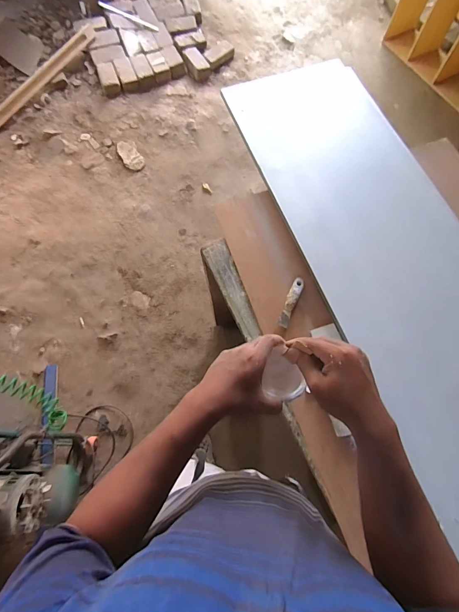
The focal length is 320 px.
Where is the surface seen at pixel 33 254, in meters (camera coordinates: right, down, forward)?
(-1.045, -0.275, 1.720)

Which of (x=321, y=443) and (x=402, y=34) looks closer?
(x=321, y=443)

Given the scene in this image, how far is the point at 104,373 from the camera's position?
1549 millimetres

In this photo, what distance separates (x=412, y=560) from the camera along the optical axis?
0.379 m

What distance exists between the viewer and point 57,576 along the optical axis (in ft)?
1.031

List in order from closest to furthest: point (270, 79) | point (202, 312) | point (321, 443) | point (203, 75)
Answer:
point (321, 443), point (270, 79), point (202, 312), point (203, 75)

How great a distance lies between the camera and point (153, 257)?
1.701 meters

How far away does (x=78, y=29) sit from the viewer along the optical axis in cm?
199.9

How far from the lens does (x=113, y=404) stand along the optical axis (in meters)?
1.506

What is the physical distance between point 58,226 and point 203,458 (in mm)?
1579

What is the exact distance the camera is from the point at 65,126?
75.84 inches

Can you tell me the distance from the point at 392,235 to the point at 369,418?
682 millimetres

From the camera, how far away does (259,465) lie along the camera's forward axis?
4.389 ft

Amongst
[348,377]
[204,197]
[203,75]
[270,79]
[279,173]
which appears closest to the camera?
[348,377]

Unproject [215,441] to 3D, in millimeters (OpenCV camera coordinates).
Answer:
(-62, 614, 1456)

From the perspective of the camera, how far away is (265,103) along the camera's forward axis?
1098 mm

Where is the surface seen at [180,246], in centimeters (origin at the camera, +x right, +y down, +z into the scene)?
(-26.6, -32.2, 173.2)

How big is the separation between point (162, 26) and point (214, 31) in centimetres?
35.0

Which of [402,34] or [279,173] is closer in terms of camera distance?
[279,173]

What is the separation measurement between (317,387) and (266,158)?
2.745ft

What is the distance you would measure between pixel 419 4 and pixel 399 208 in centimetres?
204.8

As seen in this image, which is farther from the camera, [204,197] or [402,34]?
[402,34]

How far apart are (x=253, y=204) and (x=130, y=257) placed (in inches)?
37.72
